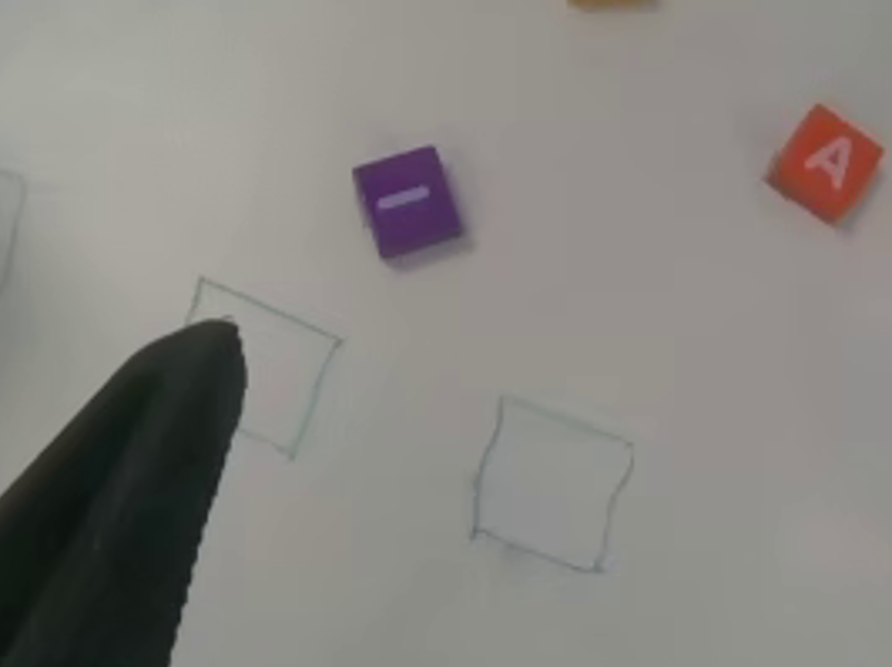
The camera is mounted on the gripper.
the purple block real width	2.7 cm.
